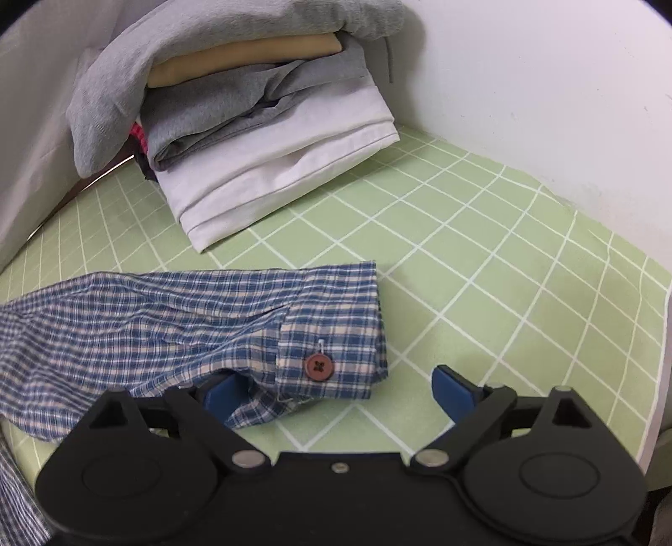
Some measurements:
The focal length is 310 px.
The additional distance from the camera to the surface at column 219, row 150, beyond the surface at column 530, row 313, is 47 millimetres.
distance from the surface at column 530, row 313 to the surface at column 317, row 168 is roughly 203 millimetres
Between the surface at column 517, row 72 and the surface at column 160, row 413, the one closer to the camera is the surface at column 160, row 413.
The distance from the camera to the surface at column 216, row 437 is 62 millimetres.
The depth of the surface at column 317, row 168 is 251 millimetres.
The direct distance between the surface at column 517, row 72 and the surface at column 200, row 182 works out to 306 millimetres.
